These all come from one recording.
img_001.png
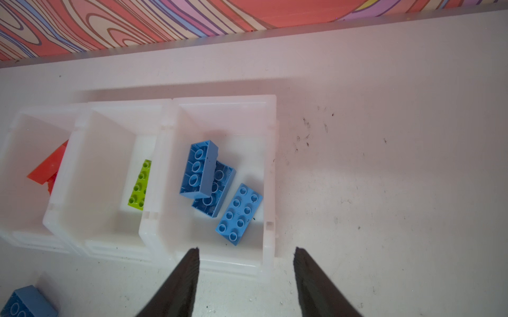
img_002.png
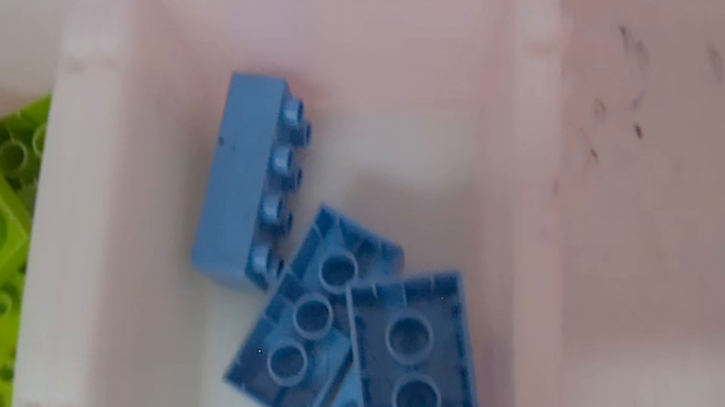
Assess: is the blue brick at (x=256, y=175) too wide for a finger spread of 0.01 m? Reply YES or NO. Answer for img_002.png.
YES

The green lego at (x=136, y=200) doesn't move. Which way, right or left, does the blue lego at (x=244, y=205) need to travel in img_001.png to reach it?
left

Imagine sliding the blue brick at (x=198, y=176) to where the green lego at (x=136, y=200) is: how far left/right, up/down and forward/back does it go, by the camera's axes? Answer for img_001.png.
0.094 m left, then 0.035 m down, then 0.038 m forward

